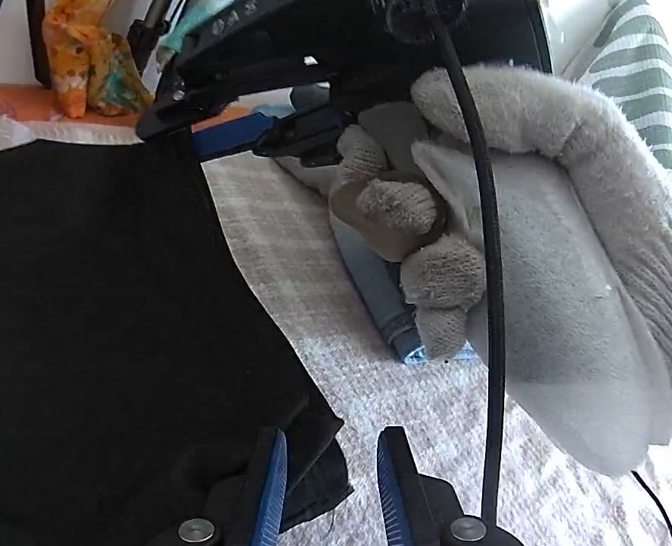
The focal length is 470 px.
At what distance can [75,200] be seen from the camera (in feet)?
0.639

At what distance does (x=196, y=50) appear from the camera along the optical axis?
159 millimetres

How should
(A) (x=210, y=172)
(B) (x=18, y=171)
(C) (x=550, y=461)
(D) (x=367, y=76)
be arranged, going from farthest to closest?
(A) (x=210, y=172) → (C) (x=550, y=461) → (B) (x=18, y=171) → (D) (x=367, y=76)

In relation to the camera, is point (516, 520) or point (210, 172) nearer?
point (516, 520)

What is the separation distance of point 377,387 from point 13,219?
203 millimetres

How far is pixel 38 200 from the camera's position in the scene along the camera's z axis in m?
0.184

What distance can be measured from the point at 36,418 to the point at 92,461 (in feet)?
0.085

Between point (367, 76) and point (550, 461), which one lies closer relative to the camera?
point (367, 76)

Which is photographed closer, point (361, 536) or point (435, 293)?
point (435, 293)

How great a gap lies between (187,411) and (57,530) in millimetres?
66

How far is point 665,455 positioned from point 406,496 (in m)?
0.445

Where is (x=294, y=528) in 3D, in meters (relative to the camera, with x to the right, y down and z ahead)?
(-0.017, 0.100, 0.165)

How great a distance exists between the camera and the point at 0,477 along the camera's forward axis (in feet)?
0.370

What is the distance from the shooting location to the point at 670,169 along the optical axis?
0.526 meters

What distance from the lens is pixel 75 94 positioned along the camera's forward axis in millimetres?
297

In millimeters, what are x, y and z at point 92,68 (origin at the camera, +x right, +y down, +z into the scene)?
(-178, -156, 293)

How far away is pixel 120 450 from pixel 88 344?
4.4cm

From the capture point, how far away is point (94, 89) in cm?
31.1

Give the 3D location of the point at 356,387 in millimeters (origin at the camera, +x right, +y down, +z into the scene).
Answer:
(11, 59, 242)

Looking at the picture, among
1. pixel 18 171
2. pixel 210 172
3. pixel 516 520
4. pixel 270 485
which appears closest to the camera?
pixel 270 485

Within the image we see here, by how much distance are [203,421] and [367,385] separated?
108 mm

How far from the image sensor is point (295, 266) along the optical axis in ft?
0.960

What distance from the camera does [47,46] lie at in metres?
0.268
